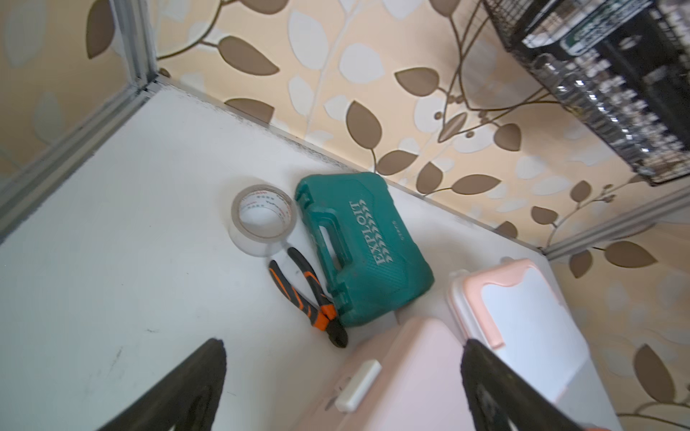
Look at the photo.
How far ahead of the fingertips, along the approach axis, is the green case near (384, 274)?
roughly 24.1cm
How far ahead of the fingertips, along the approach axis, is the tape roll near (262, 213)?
roughly 30.3cm
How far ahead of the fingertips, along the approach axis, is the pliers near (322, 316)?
roughly 18.5cm
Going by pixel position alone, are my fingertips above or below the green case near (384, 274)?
below
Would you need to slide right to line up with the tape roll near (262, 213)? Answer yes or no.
no
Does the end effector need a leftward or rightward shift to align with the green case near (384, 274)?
right
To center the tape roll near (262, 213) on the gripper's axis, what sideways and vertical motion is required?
left by 13.8cm; down by 9.4cm
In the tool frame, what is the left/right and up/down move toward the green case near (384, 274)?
right by 6.5cm; down by 16.6cm
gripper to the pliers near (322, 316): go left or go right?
left
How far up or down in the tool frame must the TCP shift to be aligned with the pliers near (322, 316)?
down by 19.2cm
